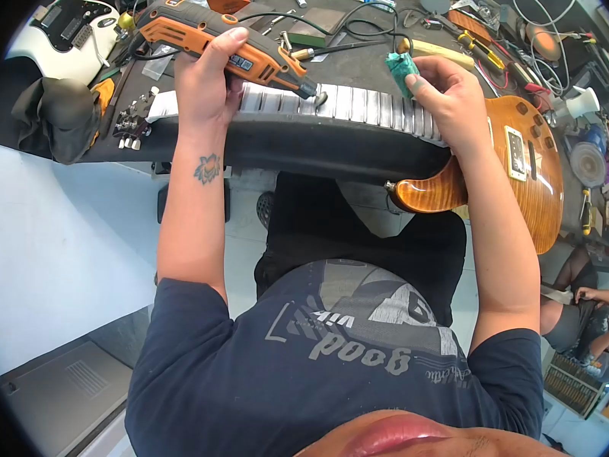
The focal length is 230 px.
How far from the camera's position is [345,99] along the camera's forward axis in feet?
0.851

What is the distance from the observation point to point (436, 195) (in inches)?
10.67

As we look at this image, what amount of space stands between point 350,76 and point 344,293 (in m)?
0.348

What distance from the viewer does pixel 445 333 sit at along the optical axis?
24.7 cm

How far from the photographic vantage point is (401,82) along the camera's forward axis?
21.9 cm

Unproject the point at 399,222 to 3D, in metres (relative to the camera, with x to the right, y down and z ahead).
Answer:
(0.454, -0.031, 1.060)

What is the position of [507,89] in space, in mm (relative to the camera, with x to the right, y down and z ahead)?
(452, -318, 302)

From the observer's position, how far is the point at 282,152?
337mm

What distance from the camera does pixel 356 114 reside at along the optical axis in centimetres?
26.0

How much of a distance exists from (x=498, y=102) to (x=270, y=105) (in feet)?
1.302

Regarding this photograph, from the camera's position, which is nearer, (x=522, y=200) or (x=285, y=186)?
(x=522, y=200)

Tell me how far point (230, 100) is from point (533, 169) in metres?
0.493

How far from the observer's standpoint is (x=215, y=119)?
221 mm

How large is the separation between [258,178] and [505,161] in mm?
978

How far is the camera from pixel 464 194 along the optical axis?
0.894 ft

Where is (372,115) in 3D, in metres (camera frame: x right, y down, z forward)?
(0.084, -0.141, 0.258)

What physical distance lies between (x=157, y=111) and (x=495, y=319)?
57.3cm

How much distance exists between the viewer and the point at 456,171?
0.268m

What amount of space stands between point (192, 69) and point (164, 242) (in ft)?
0.709
